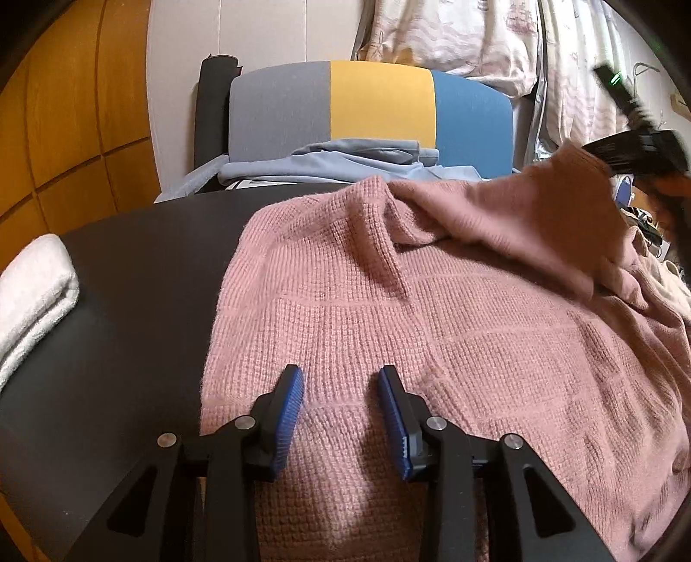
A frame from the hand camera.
From where this photo was taken, how far away is the surface at column 170, row 314? A rough figure will do. 18 centimetres.
Please tell me the depth of the surface at column 464, row 246 as seen from the camera. A rough figure will do. 20 centimetres.
farther from camera: the surface at column 267, row 298 or the surface at column 306, row 192? The surface at column 306, row 192.
What's the camera depth reading for the surface at column 548, row 311? A rough figure will do. 15 centimetres.
How far does the camera sit from the surface at column 445, row 268? A rough figure will do. 18 centimetres.
How far from the surface at column 149, row 220 is the surface at column 445, row 268? A rough figure will do. 44 centimetres.
